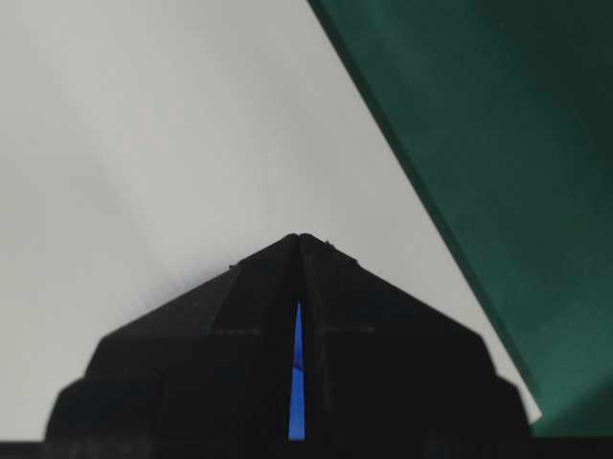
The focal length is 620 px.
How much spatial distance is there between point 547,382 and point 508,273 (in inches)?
2.21

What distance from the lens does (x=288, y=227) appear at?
293 mm

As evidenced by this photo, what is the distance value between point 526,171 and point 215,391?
259 mm

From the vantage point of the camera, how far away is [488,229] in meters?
0.302

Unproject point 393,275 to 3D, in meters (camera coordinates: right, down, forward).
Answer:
(0.044, 0.018, 0.299)

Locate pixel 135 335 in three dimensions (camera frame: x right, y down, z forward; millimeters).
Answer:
(-22, 13, 81)

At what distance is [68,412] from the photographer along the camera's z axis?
0.067 metres

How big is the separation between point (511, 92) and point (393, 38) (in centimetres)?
6.2

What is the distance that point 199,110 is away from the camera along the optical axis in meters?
0.291

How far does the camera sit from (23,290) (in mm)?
274

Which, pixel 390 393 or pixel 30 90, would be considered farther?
pixel 30 90

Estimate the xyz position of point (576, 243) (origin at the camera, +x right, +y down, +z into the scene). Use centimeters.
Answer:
(13.0, 0.2, 29.5)

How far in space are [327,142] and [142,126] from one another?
0.087 m

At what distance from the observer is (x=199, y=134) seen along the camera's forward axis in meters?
0.290

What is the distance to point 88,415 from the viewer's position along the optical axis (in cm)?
6.6

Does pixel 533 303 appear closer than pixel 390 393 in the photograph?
No

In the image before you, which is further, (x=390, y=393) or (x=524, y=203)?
(x=524, y=203)

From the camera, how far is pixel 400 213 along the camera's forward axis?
0.302 metres

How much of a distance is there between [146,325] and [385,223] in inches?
8.80

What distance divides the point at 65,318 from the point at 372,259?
0.142 m

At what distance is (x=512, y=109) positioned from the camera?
11.65 inches
